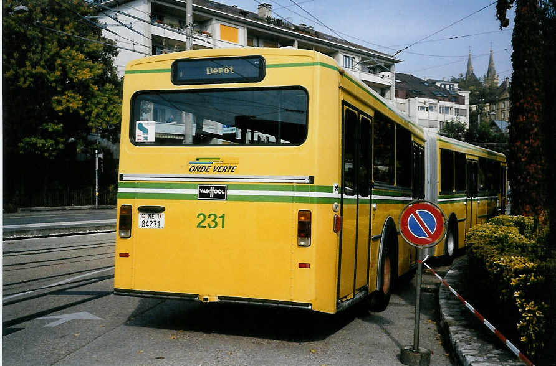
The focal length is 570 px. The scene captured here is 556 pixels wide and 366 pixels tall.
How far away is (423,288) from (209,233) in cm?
555

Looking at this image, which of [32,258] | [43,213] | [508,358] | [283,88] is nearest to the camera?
[508,358]

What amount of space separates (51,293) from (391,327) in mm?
5312

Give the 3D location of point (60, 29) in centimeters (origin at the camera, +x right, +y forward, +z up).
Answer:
(-1347, 3547, 950)

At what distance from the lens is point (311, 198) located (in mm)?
5941

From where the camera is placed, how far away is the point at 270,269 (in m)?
6.07

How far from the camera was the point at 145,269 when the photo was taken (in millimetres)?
6516

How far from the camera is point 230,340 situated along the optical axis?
6.43 metres

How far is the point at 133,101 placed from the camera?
682 cm

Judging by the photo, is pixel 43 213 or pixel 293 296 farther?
pixel 43 213

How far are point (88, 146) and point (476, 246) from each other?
113 ft

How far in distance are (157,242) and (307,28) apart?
58.2 meters

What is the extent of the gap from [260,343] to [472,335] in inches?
89.4

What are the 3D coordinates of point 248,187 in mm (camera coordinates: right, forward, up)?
(-320, 6207, -44)

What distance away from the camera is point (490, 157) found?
19.1m

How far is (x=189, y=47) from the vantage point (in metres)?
20.4

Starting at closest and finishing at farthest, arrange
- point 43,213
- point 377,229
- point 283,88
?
point 283,88 → point 377,229 → point 43,213

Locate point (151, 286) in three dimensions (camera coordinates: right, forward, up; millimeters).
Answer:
(-1426, 6484, -1166)

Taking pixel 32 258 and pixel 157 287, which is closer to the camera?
pixel 157 287

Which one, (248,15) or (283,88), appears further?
(248,15)

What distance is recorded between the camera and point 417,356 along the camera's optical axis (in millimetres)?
5680

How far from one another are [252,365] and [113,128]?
36603mm

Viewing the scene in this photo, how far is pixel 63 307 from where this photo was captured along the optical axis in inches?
314
